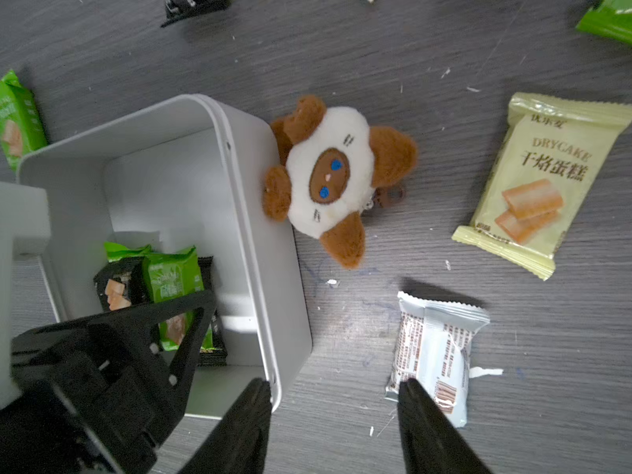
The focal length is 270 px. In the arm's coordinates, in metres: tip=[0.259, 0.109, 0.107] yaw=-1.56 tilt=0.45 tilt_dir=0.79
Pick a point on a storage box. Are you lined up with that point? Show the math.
Storage box: at (252, 205)
Where the gripper would land: (388, 293)
Error right in the image ≈ -0.070 m
Error up in the image ≈ 0.058 m
Image right, in the arm's axes = (cos(yaw), sin(yaw)) = (cos(-1.56), sin(-1.56)) = (0.011, -1.000)
Image up, in the arm's axes = (-sin(yaw), cos(yaw)) = (1.000, 0.011)
Move = error right × image right + error up × image up = -0.070 × (0.011, -1.000) + 0.058 × (1.000, 0.011) = (0.057, 0.071) m
New position = tip + move = (0.259, 0.109) + (0.057, 0.071) = (0.316, 0.180) m
Distance to move = √(0.057² + 0.071²) = 0.091 m
Lined up (within 0.02 m)? 0.091 ≥ 0.02, so no
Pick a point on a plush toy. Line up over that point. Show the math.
Plush toy: at (326, 177)
Where the gripper would land: (388, 293)
Error right in the image ≈ -0.031 m
Error up in the image ≈ 0.073 m
Image right, in the arm's axes = (cos(yaw), sin(yaw)) = (cos(-1.56), sin(-1.56)) = (0.011, -1.000)
Image up, in the arm's axes = (-sin(yaw), cos(yaw)) = (1.000, 0.011)
Move = error right × image right + error up × image up = -0.031 × (0.011, -1.000) + 0.073 × (1.000, 0.011) = (0.073, 0.032) m
New position = tip + move = (0.259, 0.109) + (0.073, 0.032) = (0.332, 0.141) m
Distance to move = √(0.073² + 0.032²) = 0.080 m
Lined up already (within 0.02 m)? 0.080 ≥ 0.02, so no
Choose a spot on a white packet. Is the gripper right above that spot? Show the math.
White packet: at (437, 353)
Where the gripper would land: (388, 293)
Error right in the image ≈ 0.034 m
Error up in the image ≈ -0.028 m
Image right, in the arm's axes = (cos(yaw), sin(yaw)) = (cos(-1.56), sin(-1.56)) = (0.011, -1.000)
Image up, in the arm's axes = (-sin(yaw), cos(yaw)) = (1.000, 0.011)
Move = error right × image right + error up × image up = 0.034 × (0.011, -1.000) + (-0.028) × (1.000, 0.011) = (-0.028, -0.034) m
New position = tip + move = (0.259, 0.109) + (-0.028, -0.034) = (0.231, 0.075) m
Distance to move = √((-0.028)² + (-0.034)²) = 0.044 m
Lined up (within 0.02 m)? 0.044 ≥ 0.02, so no
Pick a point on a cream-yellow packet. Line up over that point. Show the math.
Cream-yellow packet: at (543, 185)
Where the gripper would land: (388, 293)
Error right in the image ≈ 0.081 m
Error up in the image ≈ 0.070 m
Image right, in the arm's axes = (cos(yaw), sin(yaw)) = (cos(-1.56), sin(-1.56)) = (0.011, -1.000)
Image up, in the arm's axes = (-sin(yaw), cos(yaw)) = (1.000, 0.011)
Move = error right × image right + error up × image up = 0.081 × (0.011, -1.000) + 0.070 × (1.000, 0.011) = (0.071, -0.080) m
New position = tip + move = (0.259, 0.109) + (0.071, -0.080) = (0.330, 0.029) m
Distance to move = √(0.071² + (-0.080)²) = 0.107 m
Lined up already (within 0.02 m)? 0.107 ≥ 0.02, so no
